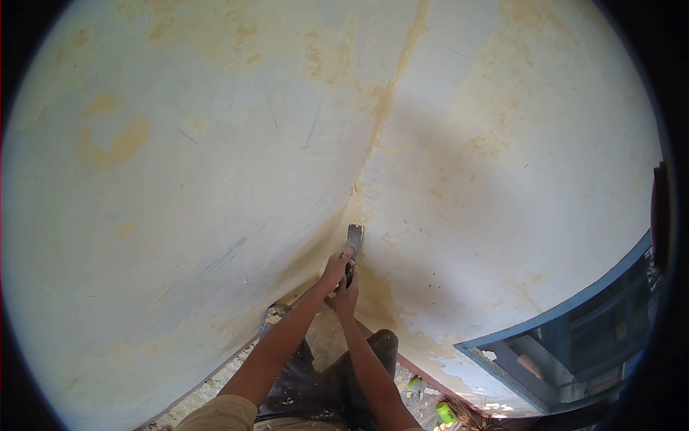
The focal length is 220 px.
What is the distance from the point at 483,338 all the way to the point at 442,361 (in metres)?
0.290

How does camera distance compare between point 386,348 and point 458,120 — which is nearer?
point 458,120

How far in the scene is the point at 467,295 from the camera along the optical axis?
42.6cm

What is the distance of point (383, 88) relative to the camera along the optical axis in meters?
0.288

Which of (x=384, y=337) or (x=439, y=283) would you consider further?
(x=384, y=337)

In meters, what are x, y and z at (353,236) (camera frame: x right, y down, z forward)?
(0.054, 0.049, 0.564)

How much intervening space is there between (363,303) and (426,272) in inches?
14.21

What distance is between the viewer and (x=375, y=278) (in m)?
0.636

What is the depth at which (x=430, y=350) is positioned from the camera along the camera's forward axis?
0.650 meters

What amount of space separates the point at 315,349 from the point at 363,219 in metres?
0.720

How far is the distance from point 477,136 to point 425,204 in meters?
0.170

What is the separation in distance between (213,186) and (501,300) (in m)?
0.563

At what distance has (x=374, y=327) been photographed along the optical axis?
818 millimetres

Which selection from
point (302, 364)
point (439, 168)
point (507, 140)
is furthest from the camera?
point (302, 364)

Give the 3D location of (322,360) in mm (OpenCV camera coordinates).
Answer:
(-46, 652, 860)

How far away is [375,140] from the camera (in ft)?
1.276

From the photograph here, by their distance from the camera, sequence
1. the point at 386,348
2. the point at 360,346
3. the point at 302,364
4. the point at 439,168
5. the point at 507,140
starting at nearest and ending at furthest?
the point at 507,140 → the point at 439,168 → the point at 360,346 → the point at 302,364 → the point at 386,348

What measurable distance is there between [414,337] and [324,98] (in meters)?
0.788

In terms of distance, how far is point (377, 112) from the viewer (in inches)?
13.06

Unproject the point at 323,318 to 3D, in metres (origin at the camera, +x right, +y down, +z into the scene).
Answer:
(-0.043, 0.478, 0.975)

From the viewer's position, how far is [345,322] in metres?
0.474

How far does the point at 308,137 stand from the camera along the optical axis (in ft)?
0.813

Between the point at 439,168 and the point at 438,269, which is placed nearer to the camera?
the point at 439,168
